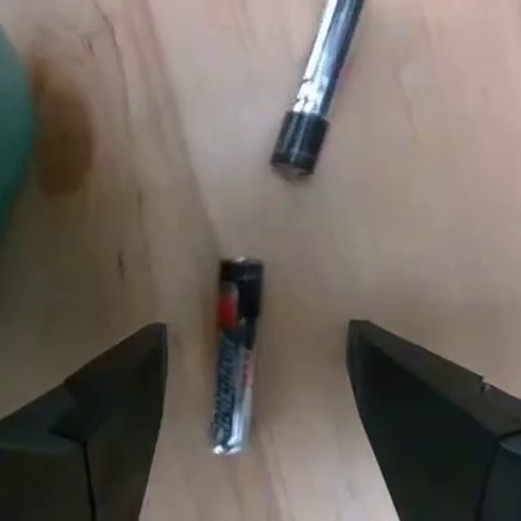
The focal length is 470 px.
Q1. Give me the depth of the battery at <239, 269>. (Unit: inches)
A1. 4.1

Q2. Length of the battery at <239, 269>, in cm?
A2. 4.4

